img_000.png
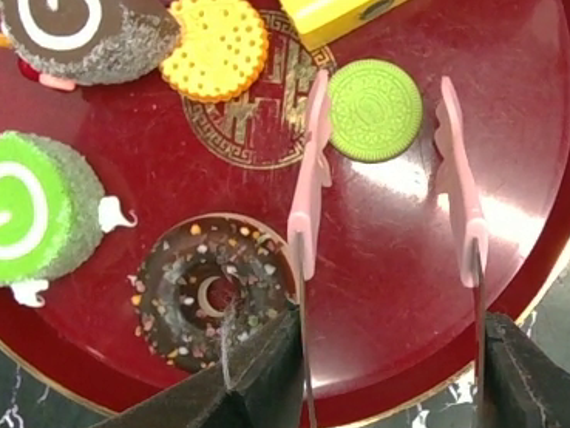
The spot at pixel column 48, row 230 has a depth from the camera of 0.285 m.
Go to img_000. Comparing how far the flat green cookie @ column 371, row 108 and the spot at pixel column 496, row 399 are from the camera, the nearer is the spot at pixel column 496, row 399.
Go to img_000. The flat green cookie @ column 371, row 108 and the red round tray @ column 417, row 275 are 0.076 m apart.
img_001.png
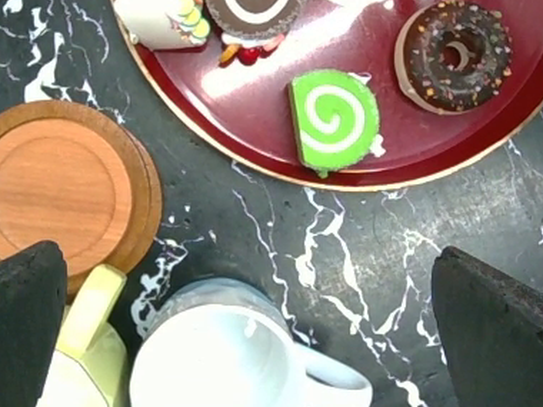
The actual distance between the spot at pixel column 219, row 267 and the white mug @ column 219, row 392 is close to 0.092 m.
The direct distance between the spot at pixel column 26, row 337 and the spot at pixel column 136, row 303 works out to 0.273 m.
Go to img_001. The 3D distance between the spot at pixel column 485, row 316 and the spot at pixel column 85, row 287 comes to 0.217 m.
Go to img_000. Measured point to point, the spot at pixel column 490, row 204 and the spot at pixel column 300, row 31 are 0.110 m apart.
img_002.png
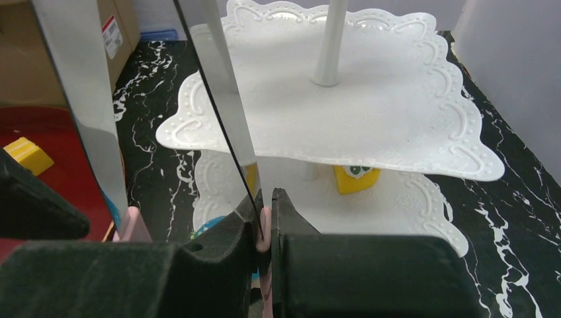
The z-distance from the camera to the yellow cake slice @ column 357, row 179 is 0.298 m.
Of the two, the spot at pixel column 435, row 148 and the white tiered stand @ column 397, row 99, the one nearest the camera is the spot at pixel column 435, row 148.
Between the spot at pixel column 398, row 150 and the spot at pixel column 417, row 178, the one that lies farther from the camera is the spot at pixel column 417, row 178.
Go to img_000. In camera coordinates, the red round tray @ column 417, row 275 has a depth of 0.295 m.
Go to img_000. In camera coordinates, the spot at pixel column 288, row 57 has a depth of 0.306 m.
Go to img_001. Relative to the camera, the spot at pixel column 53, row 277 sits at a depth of 0.140 m.
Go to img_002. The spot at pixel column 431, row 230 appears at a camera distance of 0.276 m.
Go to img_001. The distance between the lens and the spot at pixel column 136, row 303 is 0.392 m.
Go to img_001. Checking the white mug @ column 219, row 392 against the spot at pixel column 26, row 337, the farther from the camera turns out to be the white mug @ column 219, row 392.
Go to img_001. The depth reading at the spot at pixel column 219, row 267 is 0.395 m.
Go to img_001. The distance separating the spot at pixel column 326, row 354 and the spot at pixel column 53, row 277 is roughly 0.290 m.
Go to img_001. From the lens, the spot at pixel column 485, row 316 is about 0.115 m away.
